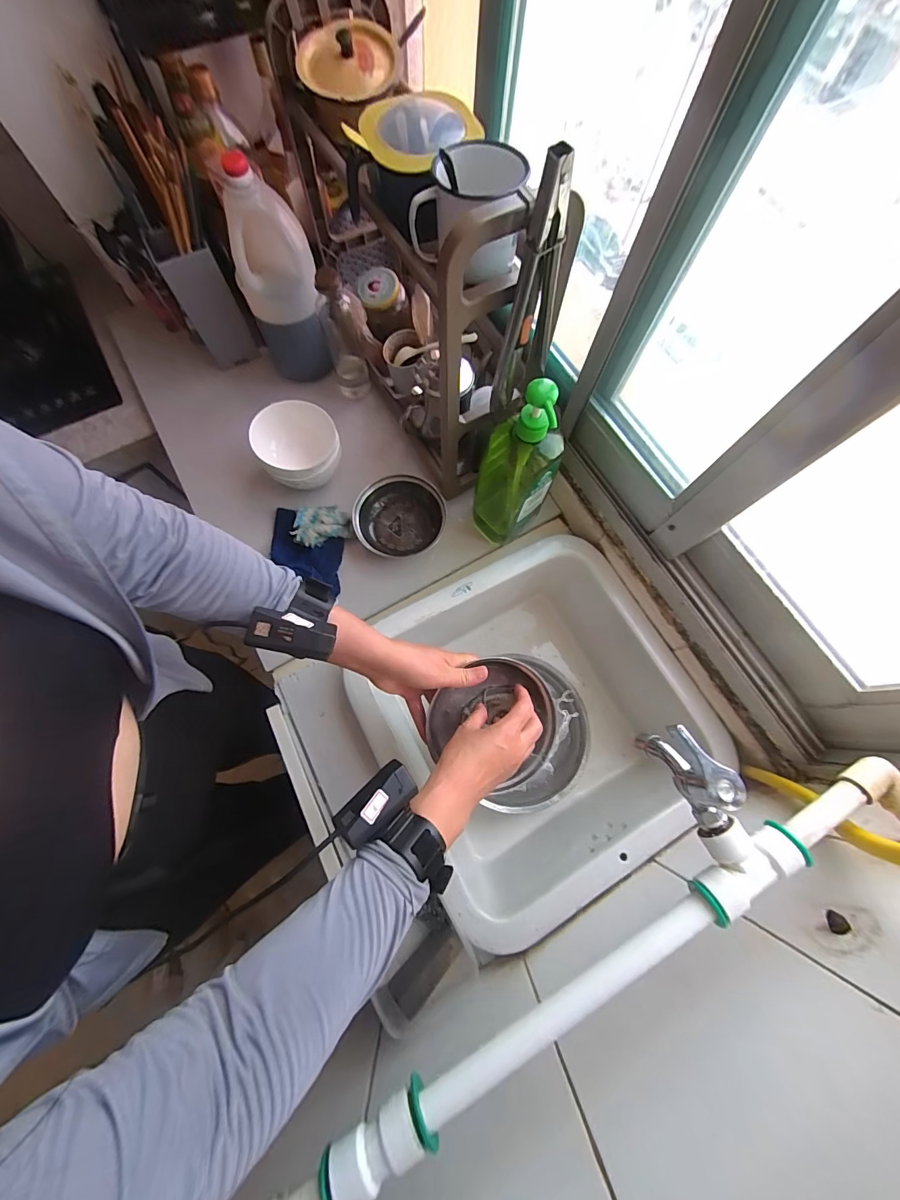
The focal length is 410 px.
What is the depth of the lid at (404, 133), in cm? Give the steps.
Edges: (372, 158), (463, 102)
Real size ≈ 10.5 cm
Size in pixels = sqrt((463 - 372)^2 + (158 - 102)^2) = 107 px
Distance from the camera = focal length * real size / size in pixels = 410 * 10.5 / 107 = 40.2 cm
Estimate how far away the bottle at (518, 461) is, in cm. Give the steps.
Edges: (553, 381), (488, 540)
Real size ≈ 23.5 cm
Size in pixels = sqrt((553 - 488)^2 + (540 - 381)^2) = 172 px
Distance from the camera = focal length * real size / size in pixels = 410 * 23.5 / 172 = 56.0 cm
